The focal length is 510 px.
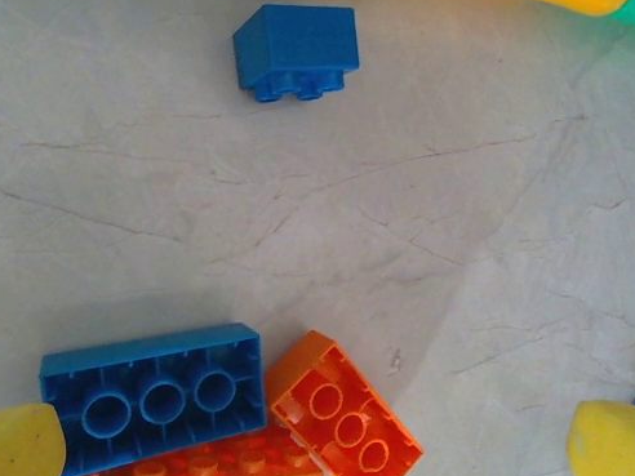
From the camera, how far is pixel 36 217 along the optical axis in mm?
153

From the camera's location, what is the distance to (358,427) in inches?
7.30

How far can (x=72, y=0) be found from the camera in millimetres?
153

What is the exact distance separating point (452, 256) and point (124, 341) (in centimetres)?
14.0

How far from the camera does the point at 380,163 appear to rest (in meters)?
0.207

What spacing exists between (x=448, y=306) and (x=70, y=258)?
0.155 metres

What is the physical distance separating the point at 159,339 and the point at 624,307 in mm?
254

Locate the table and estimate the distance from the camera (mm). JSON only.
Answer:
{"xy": [447, 210], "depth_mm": 224}

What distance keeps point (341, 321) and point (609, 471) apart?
0.127m

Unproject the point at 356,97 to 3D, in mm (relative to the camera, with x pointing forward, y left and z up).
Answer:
(200, -16, 55)

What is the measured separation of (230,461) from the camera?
0.162m

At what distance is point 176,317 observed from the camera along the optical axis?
0.570 ft

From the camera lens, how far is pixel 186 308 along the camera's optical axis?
17.5 cm

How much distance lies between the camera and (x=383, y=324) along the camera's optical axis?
0.697ft

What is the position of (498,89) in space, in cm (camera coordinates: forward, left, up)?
(23.3, -8.3, 6.8)

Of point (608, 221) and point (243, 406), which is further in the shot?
point (608, 221)

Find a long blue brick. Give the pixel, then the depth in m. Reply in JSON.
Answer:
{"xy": [152, 381], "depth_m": 0.150}

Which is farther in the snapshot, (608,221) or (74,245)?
(608,221)

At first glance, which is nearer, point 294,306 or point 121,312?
point 121,312

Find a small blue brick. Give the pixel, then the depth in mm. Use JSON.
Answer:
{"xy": [294, 49], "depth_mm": 153}
